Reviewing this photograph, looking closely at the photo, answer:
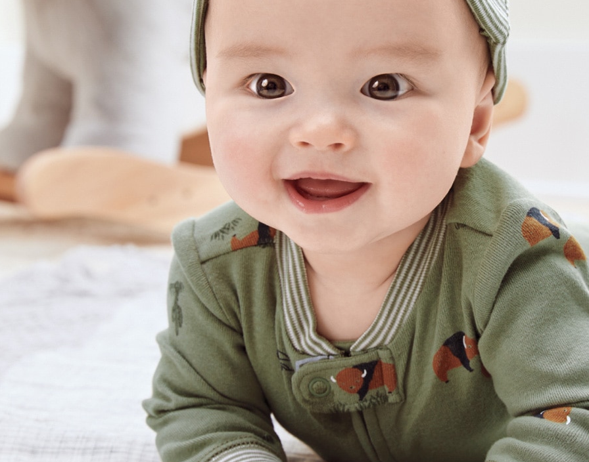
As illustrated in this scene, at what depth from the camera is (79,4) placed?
1.41 metres

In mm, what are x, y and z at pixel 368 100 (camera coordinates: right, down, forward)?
(37, -65, 467)

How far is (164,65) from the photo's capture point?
1454 mm

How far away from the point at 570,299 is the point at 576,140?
156cm

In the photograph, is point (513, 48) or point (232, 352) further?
point (513, 48)

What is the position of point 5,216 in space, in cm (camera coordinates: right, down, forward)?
(-53, -3, 173)

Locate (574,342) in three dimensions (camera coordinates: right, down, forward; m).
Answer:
(0.15, 0.06, 0.50)

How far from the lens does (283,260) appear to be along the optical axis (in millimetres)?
590

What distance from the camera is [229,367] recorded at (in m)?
0.60

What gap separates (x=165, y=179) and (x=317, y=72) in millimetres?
979

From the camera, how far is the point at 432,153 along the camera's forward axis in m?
0.48

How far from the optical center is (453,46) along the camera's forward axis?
48 cm

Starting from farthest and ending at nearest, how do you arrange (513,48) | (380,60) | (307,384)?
(513,48)
(307,384)
(380,60)

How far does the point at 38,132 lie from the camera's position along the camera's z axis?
5.21 ft

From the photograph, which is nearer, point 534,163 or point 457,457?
point 457,457

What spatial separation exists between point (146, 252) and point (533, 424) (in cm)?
83

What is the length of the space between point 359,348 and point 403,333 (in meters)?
0.03

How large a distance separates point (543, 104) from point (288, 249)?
5.07ft

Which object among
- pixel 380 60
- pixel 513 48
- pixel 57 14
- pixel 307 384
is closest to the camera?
pixel 380 60

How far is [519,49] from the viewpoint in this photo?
1988 millimetres

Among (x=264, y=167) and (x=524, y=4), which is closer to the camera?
(x=264, y=167)

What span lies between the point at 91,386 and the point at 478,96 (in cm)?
42

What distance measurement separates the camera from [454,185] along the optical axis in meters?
0.57
